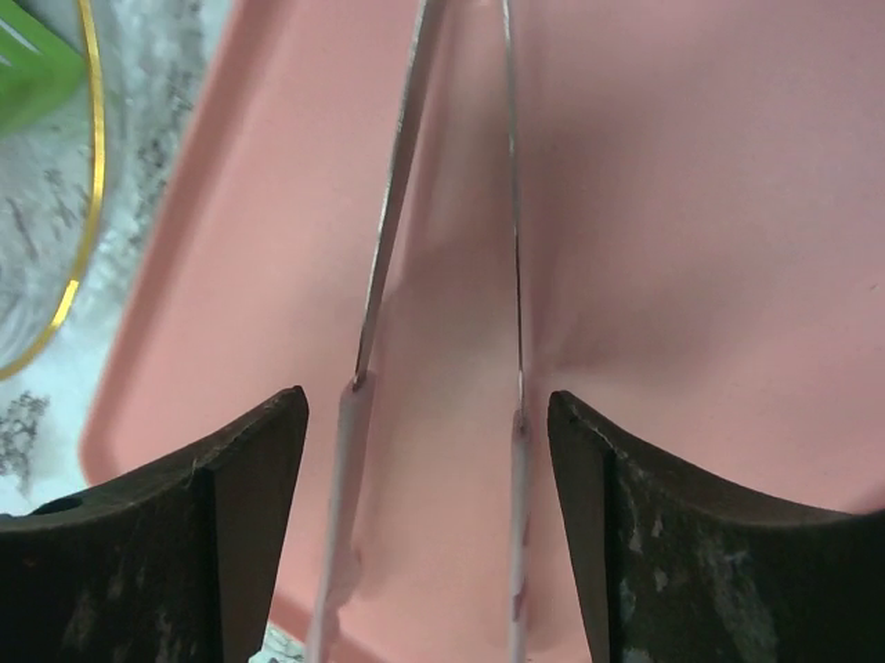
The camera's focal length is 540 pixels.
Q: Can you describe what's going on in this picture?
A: A pair of thin metal prongs with pale, coated-looking ends reaches over a flat pink tray, with dark gripper fingers at the bottom corners. The tray lies on a mottled grey and white surface. At the upper left there is a bright green object and a clear round item with a gold-coloured rim.
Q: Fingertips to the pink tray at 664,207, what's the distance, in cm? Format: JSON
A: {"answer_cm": 8.0}
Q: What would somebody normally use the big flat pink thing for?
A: It looks like a tray, which is normally used for holding or carrying things.
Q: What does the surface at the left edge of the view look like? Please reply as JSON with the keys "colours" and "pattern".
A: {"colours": ["grey", "white"], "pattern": "mottled, like marble or stone"}
